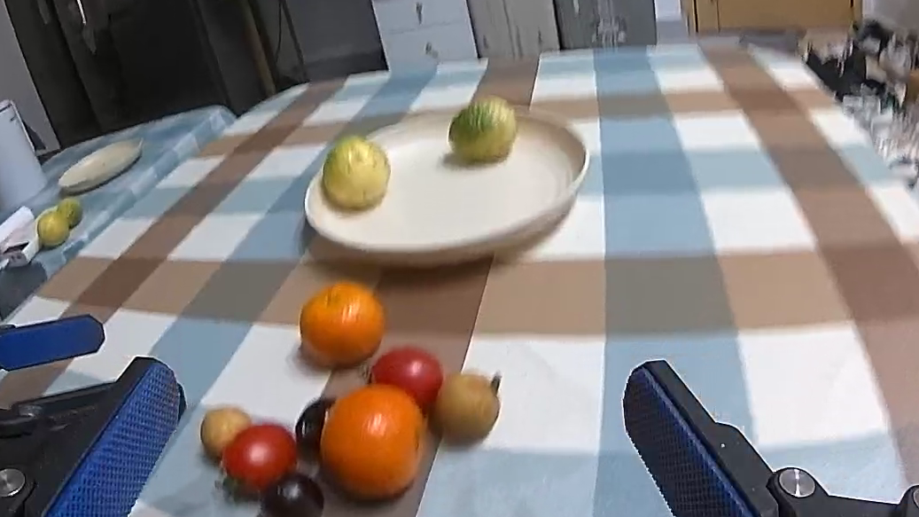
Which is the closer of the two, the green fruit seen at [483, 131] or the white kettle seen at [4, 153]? It's the green fruit.
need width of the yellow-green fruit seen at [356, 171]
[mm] Looks like 46 mm.
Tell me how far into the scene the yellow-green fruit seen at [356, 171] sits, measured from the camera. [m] Depth: 0.356 m.
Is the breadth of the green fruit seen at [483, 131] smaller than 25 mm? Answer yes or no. no
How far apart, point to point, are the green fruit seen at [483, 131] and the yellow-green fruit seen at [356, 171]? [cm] Just about 9.2 cm.
